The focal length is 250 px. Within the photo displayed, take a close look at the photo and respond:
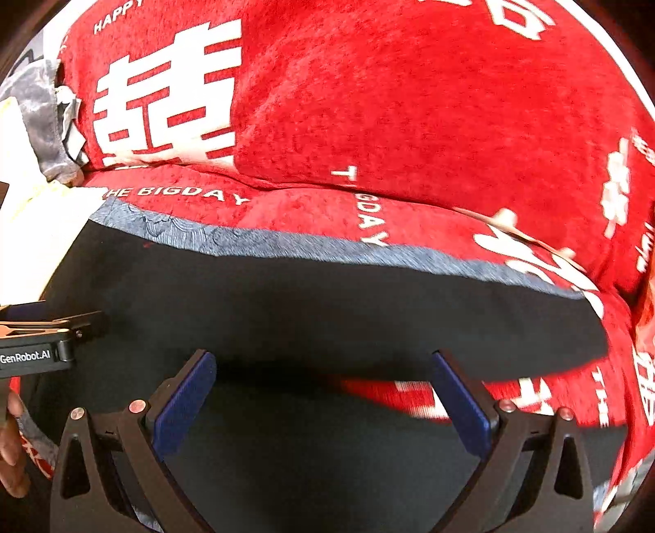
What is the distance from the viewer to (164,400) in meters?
0.07

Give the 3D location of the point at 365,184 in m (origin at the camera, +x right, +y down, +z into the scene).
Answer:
(0.058, -0.132, 0.329)

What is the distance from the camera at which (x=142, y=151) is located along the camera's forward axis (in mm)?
338

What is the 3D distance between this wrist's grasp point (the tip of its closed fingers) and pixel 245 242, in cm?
17.0

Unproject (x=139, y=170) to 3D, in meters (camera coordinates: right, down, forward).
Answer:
(-0.360, -0.216, 0.365)

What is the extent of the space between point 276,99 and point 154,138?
0.24 m

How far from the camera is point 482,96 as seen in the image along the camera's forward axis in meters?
0.18

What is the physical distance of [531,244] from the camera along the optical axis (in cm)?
32.4

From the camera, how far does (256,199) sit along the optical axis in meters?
0.38

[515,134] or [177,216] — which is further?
[177,216]

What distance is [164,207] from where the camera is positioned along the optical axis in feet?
1.06

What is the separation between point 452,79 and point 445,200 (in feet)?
0.55

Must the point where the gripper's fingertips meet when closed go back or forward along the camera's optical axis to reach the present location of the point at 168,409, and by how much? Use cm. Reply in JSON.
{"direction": "back", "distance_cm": 5.9}

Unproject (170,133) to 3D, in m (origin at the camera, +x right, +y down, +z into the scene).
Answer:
(-0.251, -0.241, 0.306)

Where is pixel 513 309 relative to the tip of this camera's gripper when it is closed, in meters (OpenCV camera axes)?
(0.221, -0.002, 0.106)

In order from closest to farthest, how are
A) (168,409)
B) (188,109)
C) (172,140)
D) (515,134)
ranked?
(168,409)
(515,134)
(188,109)
(172,140)

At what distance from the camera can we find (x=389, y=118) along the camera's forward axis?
23.8cm

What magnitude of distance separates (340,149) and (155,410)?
316 millimetres

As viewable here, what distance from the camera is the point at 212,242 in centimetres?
25.3

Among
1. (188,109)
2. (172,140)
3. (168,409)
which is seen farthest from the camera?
(172,140)

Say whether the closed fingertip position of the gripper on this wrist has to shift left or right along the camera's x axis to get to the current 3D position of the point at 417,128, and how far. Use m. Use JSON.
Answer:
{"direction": "right", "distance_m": 0.105}

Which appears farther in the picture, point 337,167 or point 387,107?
point 337,167

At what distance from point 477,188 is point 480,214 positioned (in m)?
0.05

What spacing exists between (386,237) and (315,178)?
0.13 m

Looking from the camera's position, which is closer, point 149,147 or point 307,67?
point 307,67

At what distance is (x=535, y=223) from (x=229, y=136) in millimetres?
476

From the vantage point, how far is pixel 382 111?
23.4 centimetres
